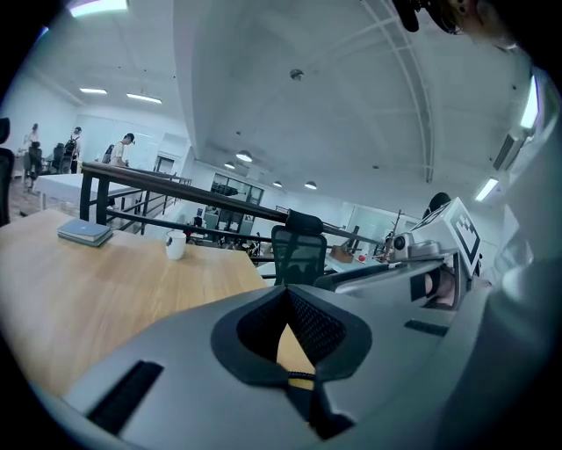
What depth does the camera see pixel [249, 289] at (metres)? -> Approx. 0.4 meters
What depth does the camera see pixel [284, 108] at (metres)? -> Approx. 2.8 meters
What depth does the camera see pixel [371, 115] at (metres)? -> Approx. 2.1 meters
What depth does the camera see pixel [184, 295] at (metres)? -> Approx. 0.3 meters
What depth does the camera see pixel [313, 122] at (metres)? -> Approx. 3.0 meters
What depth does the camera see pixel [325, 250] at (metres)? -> Approx. 1.1 meters
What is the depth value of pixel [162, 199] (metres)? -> Approx. 2.3 meters
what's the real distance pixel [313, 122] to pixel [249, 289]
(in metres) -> Approx. 4.0 meters
